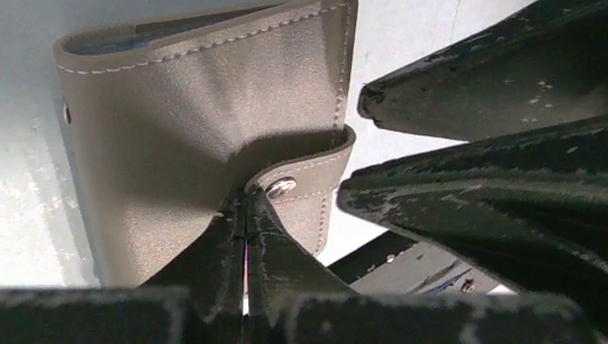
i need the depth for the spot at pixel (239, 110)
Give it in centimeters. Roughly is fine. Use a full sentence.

The distance from the camera to the spot at pixel (239, 110) is 13 cm.

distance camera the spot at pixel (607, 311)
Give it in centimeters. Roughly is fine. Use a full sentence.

The distance between the lens and the spot at pixel (607, 311) is 12 cm.

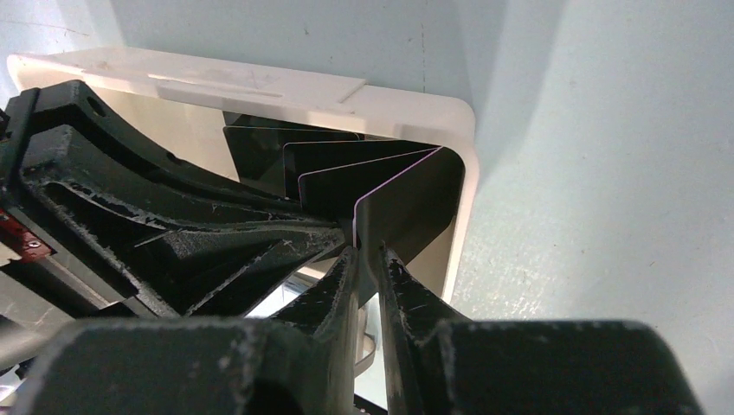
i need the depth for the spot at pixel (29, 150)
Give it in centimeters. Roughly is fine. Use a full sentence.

The distance from the camera to the spot at pixel (29, 150) is 10 cm.

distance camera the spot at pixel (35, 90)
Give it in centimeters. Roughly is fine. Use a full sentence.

The distance between the lens and the spot at pixel (35, 90) is 12 cm.

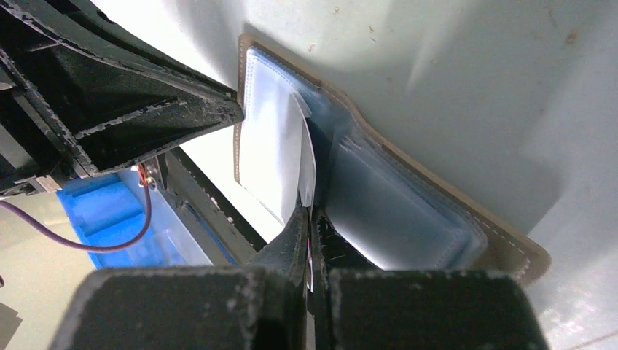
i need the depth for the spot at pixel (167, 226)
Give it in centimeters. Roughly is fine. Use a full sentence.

The distance from the camera to the spot at pixel (167, 226) is 49 cm.

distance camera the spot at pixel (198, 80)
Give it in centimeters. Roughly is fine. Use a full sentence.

The distance between the lens and the spot at pixel (198, 80) is 17 cm.

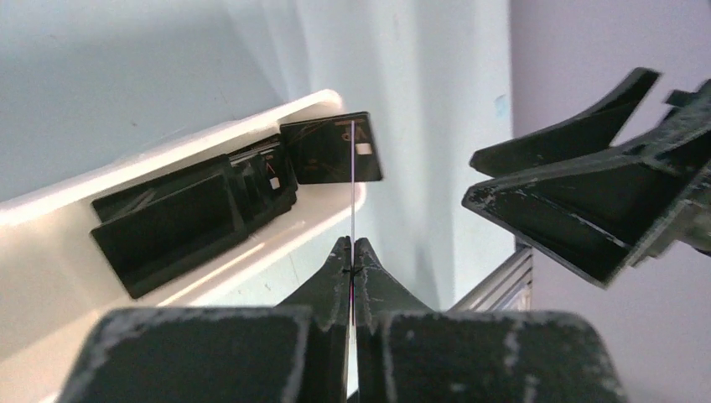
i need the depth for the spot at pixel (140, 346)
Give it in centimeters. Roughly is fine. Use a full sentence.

The distance from the camera to the spot at pixel (140, 346) is 3 cm.

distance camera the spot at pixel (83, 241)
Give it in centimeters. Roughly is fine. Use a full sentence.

The distance between the lens and the spot at pixel (83, 241) is 23 cm.

